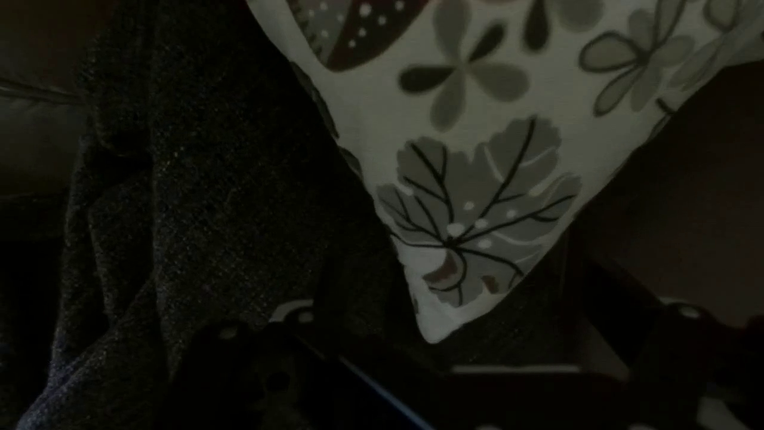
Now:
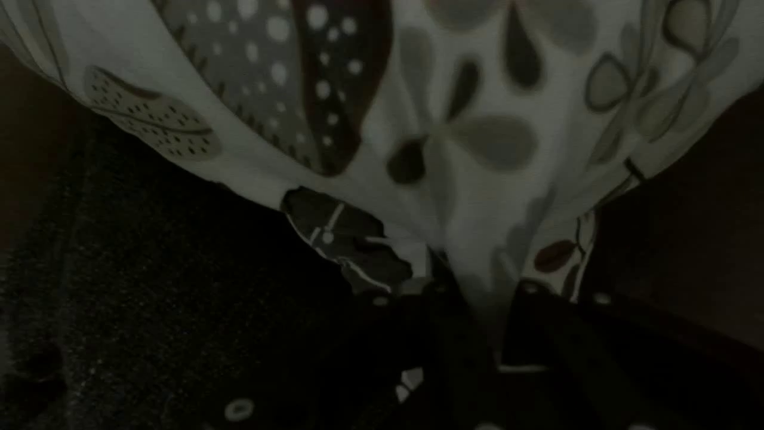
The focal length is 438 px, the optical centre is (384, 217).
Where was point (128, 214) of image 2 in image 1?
[207, 26]
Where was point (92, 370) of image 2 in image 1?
[175, 153]
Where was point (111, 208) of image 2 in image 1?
[191, 16]
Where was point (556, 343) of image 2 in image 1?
on the gripper
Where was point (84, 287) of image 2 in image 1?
[170, 84]
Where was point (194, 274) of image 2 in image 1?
[260, 94]
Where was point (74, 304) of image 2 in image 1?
[163, 96]
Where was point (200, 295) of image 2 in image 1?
[262, 114]
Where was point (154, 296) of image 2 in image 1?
[227, 105]
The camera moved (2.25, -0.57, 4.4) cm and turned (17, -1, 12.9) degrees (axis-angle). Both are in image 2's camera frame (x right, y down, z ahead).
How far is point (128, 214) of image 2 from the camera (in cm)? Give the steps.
In image 1: (207, 26)
Lens distortion: small
With the camera's turn undone = (207, 26) rotated by (-17, 1, -12.9) degrees = (206, 205)
Parallax in x = 206 - 128 = 78 px
Pixels from centre = 206 - 384 = -178 px
Depth = (focal length * move right - pixels from centre * move ahead) / parallax = (438 * 2.25 - (-178) * 4.4) / 78 = (985.5 - (-783.2)) / 78 = 1768.7 / 78 = 22.7 cm
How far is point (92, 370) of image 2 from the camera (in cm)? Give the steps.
In image 1: (175, 153)
Lens distortion: small
With the camera's turn undone = (175, 153) rotated by (-17, 1, -12.9) degrees = (187, 331)
Parallax in x = 187 - 92 = 95 px
Pixels from centre = 187 - 384 = -197 px
Depth = (focal length * move right - pixels from centre * move ahead) / parallax = (438 * 2.25 - (-197) * 4.4) / 95 = (985.5 - (-866.8)) / 95 = 1852.3 / 95 = 19.5 cm
